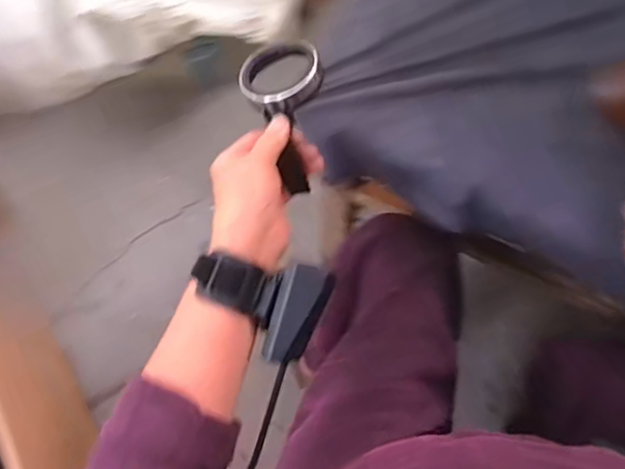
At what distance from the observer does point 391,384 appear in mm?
512

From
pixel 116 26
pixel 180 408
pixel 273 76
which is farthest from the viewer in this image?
pixel 116 26

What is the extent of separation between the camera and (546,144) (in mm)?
491

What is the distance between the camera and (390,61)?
555 mm

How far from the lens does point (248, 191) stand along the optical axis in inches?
15.64

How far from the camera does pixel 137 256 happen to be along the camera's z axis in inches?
36.85

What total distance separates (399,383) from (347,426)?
6.2 centimetres

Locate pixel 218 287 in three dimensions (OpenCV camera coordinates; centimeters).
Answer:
(-6.4, 3.5, 37.7)

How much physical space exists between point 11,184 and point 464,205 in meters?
0.812

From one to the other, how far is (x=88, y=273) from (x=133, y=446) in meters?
0.632

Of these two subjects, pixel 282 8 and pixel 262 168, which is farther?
pixel 282 8

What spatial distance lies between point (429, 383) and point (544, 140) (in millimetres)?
244

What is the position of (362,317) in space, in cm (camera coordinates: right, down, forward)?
(4.7, 7.7, 52.8)

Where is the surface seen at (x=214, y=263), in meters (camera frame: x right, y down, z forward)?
(-0.067, 0.019, 0.380)

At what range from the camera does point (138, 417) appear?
1.147ft

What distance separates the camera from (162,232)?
948 millimetres

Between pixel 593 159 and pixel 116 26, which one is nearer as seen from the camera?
pixel 593 159

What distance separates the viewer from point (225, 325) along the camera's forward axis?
379mm

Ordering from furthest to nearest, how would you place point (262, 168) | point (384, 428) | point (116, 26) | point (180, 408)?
point (116, 26)
point (384, 428)
point (262, 168)
point (180, 408)

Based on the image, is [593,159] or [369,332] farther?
[369,332]

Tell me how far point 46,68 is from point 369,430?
2.625 feet

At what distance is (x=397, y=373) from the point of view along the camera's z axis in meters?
0.511

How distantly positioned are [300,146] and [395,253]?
0.482ft
